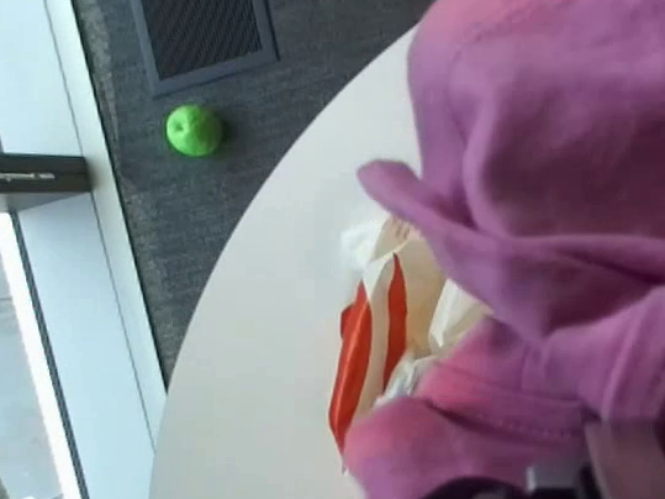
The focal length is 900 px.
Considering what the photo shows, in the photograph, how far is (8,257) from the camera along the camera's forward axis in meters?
1.797

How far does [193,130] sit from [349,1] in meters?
0.326

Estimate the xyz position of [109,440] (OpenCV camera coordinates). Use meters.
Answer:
(-0.398, 0.350, 1.728)

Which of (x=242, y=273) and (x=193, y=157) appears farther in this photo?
(x=193, y=157)

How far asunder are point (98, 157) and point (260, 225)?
1.084 meters

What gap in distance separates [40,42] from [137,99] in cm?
20.7

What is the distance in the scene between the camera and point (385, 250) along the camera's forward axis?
0.589 m

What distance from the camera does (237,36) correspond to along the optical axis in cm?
156.2

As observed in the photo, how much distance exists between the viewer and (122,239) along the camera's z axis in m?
1.683

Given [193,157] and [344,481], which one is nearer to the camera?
[344,481]

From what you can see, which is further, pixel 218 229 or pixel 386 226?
pixel 218 229

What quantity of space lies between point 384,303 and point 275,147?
3.420 feet

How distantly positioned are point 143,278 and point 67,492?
0.463 metres

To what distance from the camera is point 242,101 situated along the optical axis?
5.141ft

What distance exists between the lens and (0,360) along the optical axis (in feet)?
6.094

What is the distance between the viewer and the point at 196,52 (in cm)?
160.0

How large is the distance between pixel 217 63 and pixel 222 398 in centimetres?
98.5

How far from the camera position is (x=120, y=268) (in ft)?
5.534

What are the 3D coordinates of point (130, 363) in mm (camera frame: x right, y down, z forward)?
(-352, 206, 1692)

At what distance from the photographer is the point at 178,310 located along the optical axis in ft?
5.405

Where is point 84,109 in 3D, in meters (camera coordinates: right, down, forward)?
(-0.417, -0.239, 1.694)
